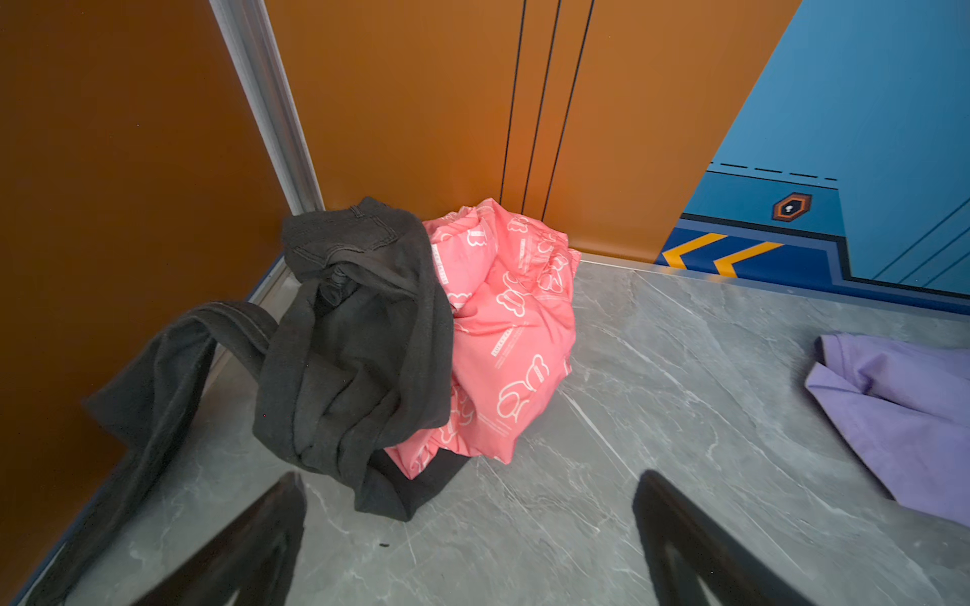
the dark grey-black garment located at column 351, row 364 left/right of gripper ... Left.
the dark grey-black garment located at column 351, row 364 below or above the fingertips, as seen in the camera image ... Above.
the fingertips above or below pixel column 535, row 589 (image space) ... Above.
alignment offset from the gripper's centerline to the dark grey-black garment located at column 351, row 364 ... Left by 11 centimeters; down by 11 centimeters.
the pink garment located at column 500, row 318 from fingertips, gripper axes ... Right by 3 centimeters; down by 8 centimeters; forward by 23 centimeters.
